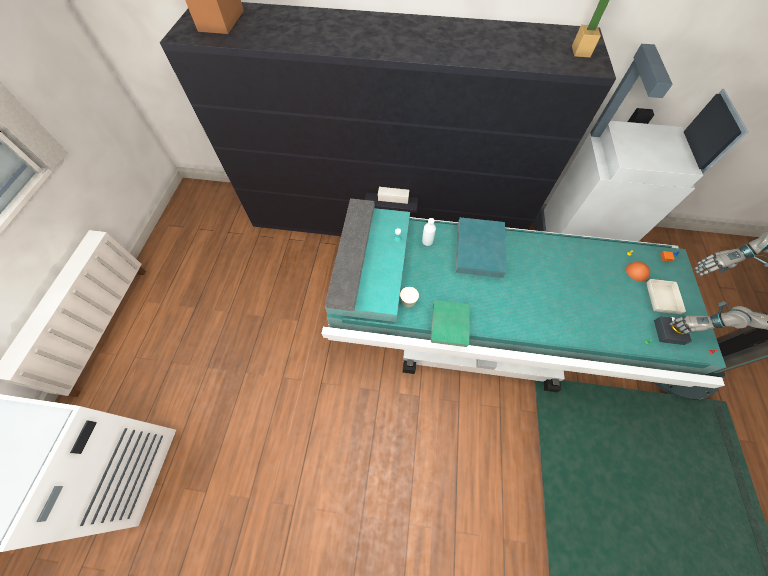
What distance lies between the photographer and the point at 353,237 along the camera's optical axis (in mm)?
1866

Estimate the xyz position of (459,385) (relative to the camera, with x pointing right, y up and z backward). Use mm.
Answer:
(537, -694, -2479)

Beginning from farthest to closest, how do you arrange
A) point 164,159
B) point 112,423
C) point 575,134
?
point 164,159 > point 575,134 > point 112,423

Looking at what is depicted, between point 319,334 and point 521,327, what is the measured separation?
1.496m

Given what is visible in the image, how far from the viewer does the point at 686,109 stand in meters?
2.300

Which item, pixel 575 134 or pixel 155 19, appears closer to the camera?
pixel 575 134

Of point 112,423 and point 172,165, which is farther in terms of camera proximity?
point 172,165

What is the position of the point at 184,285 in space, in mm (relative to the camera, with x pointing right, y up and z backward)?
(-1640, 21, -2864)

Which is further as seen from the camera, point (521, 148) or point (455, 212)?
point (455, 212)

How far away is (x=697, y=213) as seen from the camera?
304.7 centimetres

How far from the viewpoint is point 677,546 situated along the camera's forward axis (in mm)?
2017

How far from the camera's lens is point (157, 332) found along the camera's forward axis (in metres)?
2.664

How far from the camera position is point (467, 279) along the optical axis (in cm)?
190.5

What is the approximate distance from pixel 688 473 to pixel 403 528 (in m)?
1.828

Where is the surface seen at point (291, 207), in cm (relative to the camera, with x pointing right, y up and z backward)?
(-75.8, 66.0, -285.5)

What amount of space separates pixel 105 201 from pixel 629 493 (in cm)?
415.6

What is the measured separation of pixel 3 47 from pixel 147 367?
6.681 ft

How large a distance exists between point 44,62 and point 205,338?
1.975 metres

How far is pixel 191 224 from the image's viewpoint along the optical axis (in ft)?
10.402

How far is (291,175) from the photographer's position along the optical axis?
254.1cm

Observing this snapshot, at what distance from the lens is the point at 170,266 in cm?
295.2

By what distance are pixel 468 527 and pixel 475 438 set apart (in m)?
0.500

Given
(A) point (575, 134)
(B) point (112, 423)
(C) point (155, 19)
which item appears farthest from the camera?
(C) point (155, 19)
